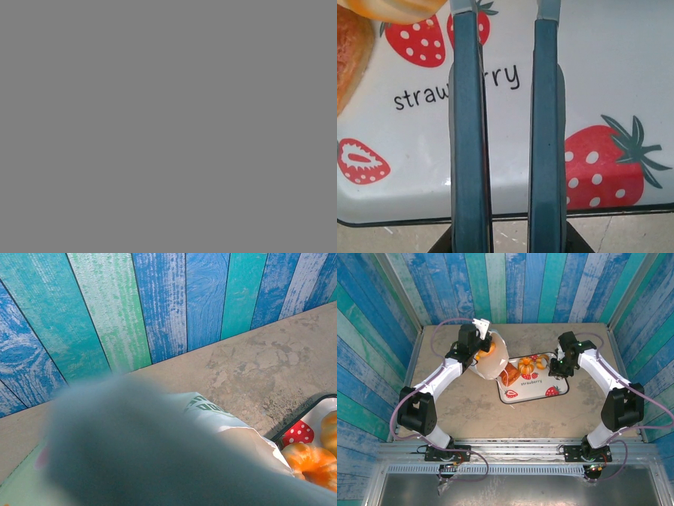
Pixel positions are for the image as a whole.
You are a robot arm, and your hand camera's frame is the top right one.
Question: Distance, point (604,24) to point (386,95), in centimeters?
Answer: Around 17.3 centimeters.

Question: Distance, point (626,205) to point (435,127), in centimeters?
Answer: Around 15.1 centimeters.

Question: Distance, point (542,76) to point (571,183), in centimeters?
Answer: Around 14.3 centimeters.

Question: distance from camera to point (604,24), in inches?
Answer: Approximately 7.0 inches.

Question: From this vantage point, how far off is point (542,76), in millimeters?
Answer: Depth: 82 millimeters.

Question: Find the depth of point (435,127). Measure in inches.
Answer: About 9.3 inches from the camera.

